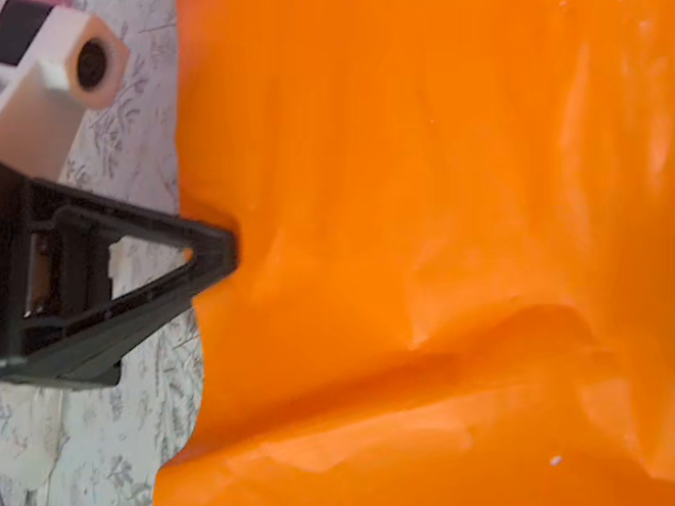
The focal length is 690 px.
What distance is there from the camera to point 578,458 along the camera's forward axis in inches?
5.74

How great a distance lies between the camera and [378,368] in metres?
0.188

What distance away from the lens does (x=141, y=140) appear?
1.378 ft

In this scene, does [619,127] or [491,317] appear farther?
[491,317]

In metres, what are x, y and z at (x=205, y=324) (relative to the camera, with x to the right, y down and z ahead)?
(-0.046, 0.023, 0.246)

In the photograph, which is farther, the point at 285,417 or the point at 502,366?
the point at 285,417

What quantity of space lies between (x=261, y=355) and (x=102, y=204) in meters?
0.082

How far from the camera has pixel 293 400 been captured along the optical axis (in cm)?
20.7

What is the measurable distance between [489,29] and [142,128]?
12.12 inches

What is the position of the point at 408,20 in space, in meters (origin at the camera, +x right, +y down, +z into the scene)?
(0.019, -0.058, 0.180)

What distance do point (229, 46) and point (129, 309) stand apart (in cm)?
9.6

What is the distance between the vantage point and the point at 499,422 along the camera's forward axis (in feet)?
0.509

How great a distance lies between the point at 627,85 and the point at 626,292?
0.038 metres

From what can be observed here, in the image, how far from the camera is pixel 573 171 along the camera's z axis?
140 mm

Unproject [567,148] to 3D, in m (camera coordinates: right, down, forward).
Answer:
(0.048, -0.021, 0.141)

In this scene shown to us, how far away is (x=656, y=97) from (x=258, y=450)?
0.131m

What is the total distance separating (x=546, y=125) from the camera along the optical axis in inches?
5.75

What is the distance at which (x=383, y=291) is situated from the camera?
18.9cm

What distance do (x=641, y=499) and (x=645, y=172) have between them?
0.195 feet

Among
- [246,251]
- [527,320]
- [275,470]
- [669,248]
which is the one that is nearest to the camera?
[669,248]

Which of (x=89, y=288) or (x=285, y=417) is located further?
(x=89, y=288)

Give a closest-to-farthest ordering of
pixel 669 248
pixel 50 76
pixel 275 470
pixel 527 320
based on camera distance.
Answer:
pixel 669 248
pixel 527 320
pixel 275 470
pixel 50 76

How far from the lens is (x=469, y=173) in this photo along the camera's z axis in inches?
6.48
